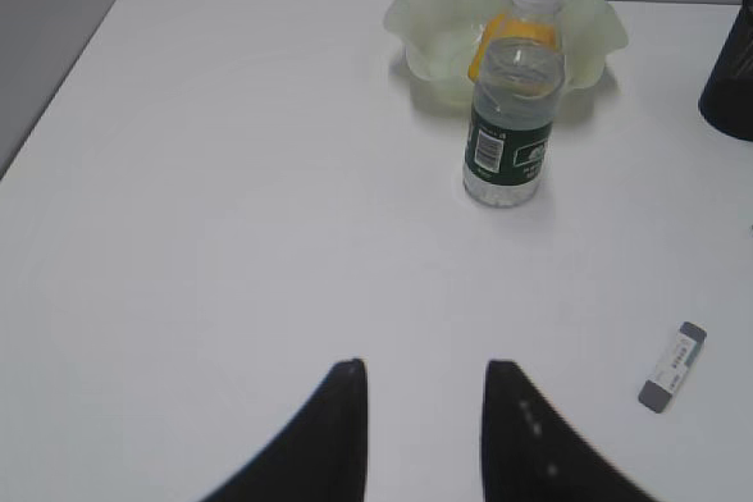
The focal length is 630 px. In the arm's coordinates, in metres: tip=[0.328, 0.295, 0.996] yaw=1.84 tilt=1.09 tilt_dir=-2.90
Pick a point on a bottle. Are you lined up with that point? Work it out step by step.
Bottle: at (519, 81)
Where the gripper would land, going straight down: below the image
Gap right in the image ≈ 0.071 m
Gap up in the image ≈ 0.284 m
Image right, in the arm's axes = (cos(yaw), sin(yaw)) = (cos(1.84), sin(1.84)) = (-0.266, 0.964)
Image up, in the arm's axes = (-sin(yaw), cos(yaw)) = (-0.964, -0.266)
Move = gap right * image right + gap up * image up = 0.071 * (-0.266, 0.964) + 0.284 * (-0.964, -0.266) = (-0.293, -0.007) m
New position = tip + move = (0.328, 0.295) + (-0.293, -0.007) = (0.035, 0.288) m
Distance to move = sqrt((-0.293)^2 + (-0.007)^2) = 0.293 m
Lined up (within 0.02 m)? 0.293 >= 0.02, so no
